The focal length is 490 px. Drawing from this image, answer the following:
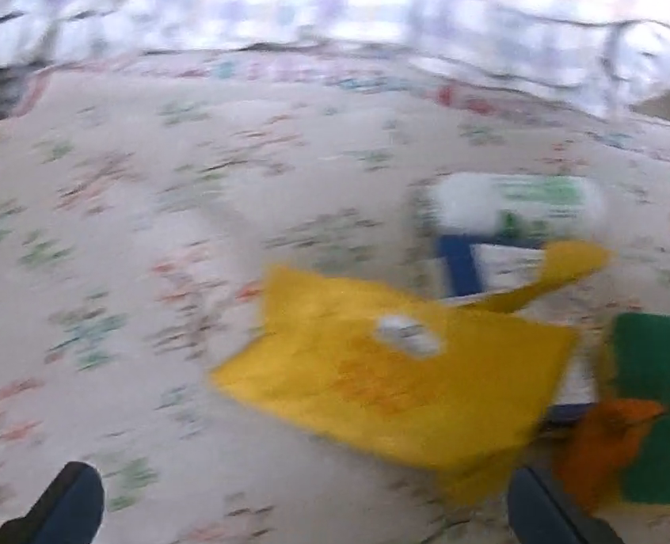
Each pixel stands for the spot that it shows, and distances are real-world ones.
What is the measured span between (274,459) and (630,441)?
0.436 ft

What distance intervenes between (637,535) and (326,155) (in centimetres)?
25.7

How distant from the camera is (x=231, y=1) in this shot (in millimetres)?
309

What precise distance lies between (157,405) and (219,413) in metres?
0.025

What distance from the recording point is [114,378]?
0.599 ft

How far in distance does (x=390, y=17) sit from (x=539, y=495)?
29.1 centimetres

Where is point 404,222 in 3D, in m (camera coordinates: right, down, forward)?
(0.037, -0.026, 0.256)

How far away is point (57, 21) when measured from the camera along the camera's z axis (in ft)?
1.138

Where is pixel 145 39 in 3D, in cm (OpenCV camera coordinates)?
(-14.5, -18.8, 33.5)

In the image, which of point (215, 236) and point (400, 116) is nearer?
point (215, 236)

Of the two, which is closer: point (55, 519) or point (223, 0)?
point (55, 519)

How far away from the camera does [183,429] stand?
0.567ft

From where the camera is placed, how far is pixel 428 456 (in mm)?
154

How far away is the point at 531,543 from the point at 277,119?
0.278 metres

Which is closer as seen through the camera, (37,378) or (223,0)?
(37,378)

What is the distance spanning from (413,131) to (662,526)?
0.878 ft

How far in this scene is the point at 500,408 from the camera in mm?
155

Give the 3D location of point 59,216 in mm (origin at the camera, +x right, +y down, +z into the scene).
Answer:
(-150, -34, 237)

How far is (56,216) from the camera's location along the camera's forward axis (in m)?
0.237

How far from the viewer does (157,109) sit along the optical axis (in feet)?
0.987

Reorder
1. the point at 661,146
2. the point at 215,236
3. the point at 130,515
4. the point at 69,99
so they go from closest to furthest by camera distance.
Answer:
the point at 130,515
the point at 215,236
the point at 69,99
the point at 661,146

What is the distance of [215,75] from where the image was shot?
33.1cm

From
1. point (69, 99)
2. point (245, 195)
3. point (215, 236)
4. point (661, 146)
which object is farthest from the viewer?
point (661, 146)
